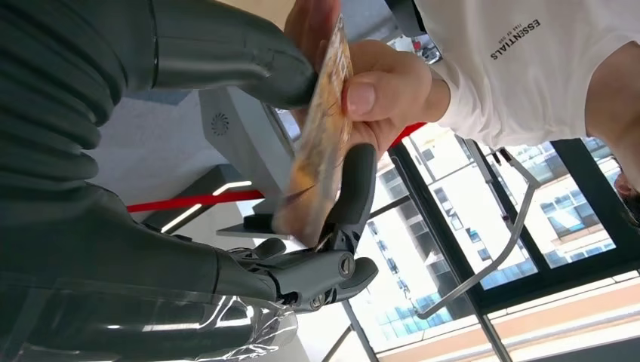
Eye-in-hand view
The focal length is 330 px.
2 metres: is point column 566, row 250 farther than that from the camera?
yep
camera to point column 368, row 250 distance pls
Its depth is about 3.45 metres.
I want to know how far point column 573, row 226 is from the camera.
I'd estimate 2.75 metres.
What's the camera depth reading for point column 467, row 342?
3.07 metres, roughly.
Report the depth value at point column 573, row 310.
Depth: 2.75 metres.
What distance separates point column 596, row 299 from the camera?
It's roughly 2.69 metres from the lens.
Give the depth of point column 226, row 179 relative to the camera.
3.08 metres or so.
